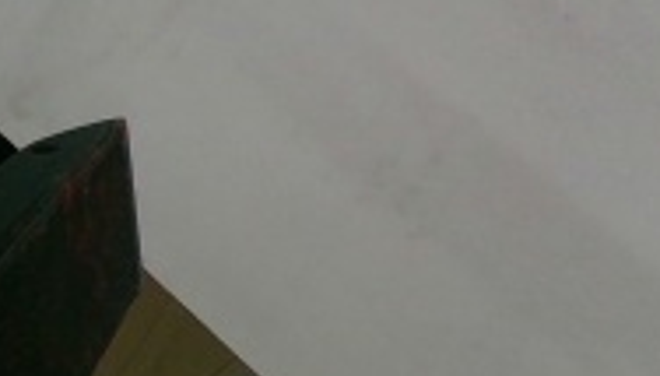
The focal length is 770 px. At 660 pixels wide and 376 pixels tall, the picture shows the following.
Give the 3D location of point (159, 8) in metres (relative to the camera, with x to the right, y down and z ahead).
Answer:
(-0.055, -0.059, 0.249)

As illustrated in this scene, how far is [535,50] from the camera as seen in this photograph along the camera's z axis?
8.93 inches

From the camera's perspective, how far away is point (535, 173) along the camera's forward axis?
225 mm

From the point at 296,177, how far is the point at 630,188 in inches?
3.94

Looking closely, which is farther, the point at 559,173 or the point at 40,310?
the point at 559,173

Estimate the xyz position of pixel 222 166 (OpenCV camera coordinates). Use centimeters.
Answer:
(-3.3, -0.7, 24.3)

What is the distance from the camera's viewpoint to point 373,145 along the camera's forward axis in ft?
0.769

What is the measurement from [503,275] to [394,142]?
2.02 inches

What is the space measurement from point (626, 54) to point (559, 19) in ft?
0.074

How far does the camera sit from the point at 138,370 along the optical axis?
1.174ft

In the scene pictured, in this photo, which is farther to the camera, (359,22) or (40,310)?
(359,22)

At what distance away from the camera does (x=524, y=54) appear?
0.746 ft

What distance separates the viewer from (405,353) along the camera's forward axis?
23.0 cm

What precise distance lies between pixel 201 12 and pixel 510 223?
11.8cm

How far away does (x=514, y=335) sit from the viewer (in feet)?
0.737

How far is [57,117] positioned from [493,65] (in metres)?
0.141

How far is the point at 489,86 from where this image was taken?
9.01 inches

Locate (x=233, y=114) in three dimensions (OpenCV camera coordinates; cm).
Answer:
(-3.0, -2.4, 24.3)

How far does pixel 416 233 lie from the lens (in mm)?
231

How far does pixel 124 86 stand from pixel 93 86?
1.1 centimetres
